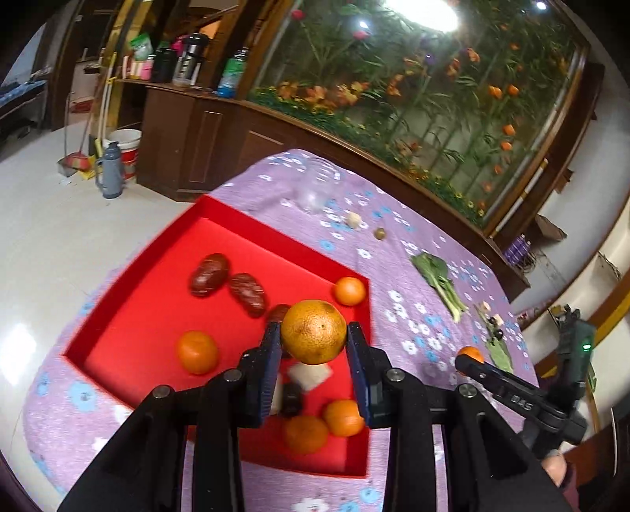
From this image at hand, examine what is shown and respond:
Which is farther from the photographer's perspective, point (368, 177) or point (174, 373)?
point (368, 177)

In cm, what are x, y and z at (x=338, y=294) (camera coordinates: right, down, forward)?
(2.8, 3.4, 28.6)

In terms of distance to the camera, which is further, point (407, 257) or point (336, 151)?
point (336, 151)

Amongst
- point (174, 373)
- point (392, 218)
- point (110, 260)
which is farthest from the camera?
point (110, 260)

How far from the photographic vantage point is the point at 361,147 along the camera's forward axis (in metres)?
1.242

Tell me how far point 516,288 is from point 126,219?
2.675 m

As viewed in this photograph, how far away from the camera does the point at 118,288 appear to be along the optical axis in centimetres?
14.5

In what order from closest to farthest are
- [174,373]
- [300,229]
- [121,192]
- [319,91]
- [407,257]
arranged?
1. [174,373]
2. [300,229]
3. [407,257]
4. [319,91]
5. [121,192]

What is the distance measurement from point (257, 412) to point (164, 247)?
209 millimetres

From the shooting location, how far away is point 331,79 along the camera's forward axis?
1.031m

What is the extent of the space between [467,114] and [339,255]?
137.6 centimetres

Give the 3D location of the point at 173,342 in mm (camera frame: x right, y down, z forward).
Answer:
(-115, 63, 166)

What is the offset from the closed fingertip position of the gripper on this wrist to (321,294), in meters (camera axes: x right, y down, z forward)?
(0.008, 0.000, 0.159)

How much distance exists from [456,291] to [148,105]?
1786 mm

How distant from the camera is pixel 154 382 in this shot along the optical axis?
0.448 feet

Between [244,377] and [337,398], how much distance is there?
0.526 ft

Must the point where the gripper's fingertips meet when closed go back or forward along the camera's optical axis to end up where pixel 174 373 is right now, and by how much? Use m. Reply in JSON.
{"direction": "forward", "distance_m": 0.020}

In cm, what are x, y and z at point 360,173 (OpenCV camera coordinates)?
(25.9, -51.9, 128.8)

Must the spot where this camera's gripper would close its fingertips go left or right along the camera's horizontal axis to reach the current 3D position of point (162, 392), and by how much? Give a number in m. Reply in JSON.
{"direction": "left", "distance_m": 0.050}

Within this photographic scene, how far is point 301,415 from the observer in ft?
0.525

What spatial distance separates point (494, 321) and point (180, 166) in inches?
65.21

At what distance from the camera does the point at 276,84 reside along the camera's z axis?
109.6 cm

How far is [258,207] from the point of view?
36.1 cm

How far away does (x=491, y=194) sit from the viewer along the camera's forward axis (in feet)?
4.108

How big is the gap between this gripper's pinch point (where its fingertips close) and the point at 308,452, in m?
0.103

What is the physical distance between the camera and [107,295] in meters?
0.131

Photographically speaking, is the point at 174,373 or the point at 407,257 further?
the point at 407,257
